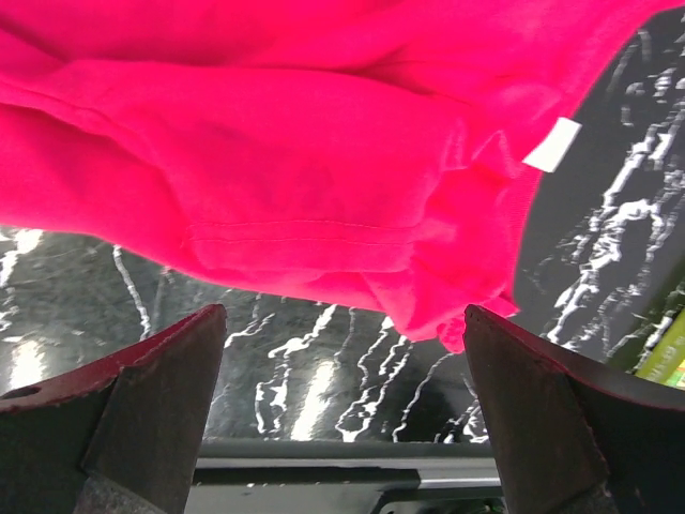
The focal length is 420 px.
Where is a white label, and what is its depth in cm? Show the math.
Position in the image: (548, 154)
Opposite edges: (537, 167), (574, 122)
Size in pixels = √((574 − 537)² + (167 − 122)²) = 58 px
Actual size ≈ 2.7 cm
Depth = focal length × actual size / size in pixels = 420 × 2.7 / 58 = 19.6 cm
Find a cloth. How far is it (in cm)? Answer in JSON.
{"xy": [324, 150], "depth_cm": 15.2}
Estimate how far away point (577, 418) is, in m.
0.076
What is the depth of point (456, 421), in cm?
31.6
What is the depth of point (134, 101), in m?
0.135
